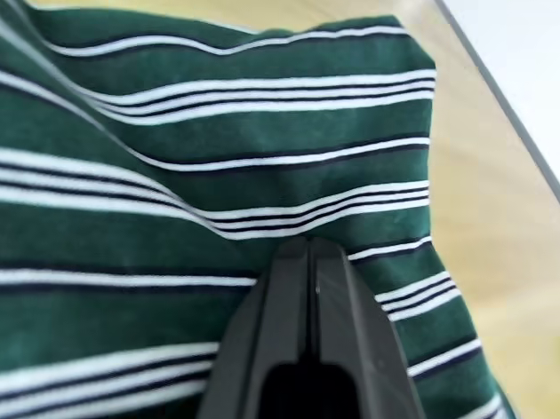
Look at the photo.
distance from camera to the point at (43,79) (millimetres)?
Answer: Approx. 80mm
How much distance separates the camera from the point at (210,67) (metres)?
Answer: Approx. 0.113m
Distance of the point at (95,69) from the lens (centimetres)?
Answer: Approx. 10.5cm
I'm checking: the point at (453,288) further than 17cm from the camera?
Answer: No
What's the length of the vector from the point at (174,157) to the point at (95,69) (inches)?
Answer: Approx. 1.8in
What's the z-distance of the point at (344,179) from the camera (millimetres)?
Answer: Approx. 108mm
